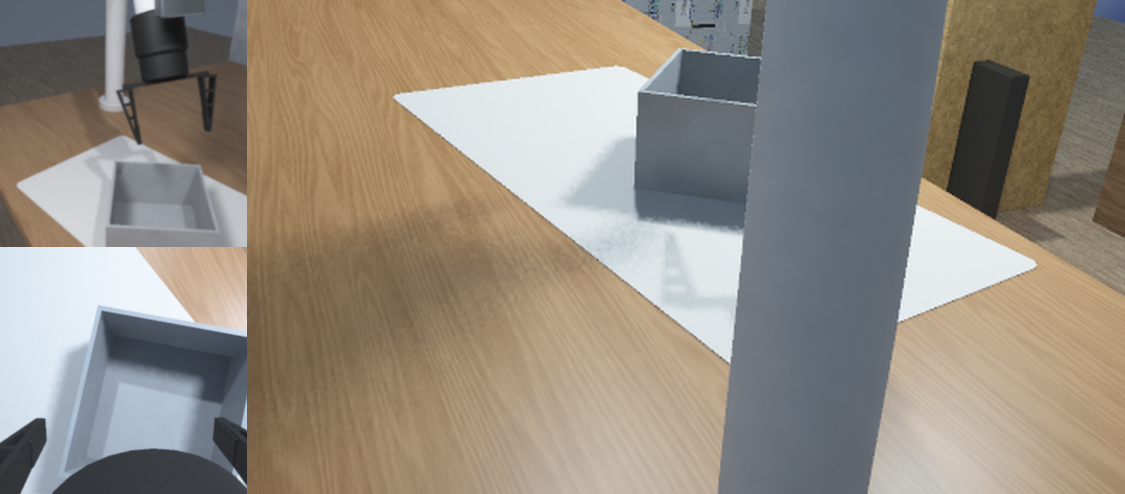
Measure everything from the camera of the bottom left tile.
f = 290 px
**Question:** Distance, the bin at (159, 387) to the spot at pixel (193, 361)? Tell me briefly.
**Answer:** Roughly 0.05 m.

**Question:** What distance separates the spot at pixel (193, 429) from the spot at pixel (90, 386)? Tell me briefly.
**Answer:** 0.13 m

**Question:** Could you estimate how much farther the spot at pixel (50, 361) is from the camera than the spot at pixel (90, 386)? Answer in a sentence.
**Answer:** It's 0.07 m farther away.

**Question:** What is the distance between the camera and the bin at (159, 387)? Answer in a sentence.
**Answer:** I'd estimate 0.33 m.

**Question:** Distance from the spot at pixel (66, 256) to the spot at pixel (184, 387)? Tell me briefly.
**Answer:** 0.22 m

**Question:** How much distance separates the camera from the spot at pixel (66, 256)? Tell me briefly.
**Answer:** Around 0.36 m.

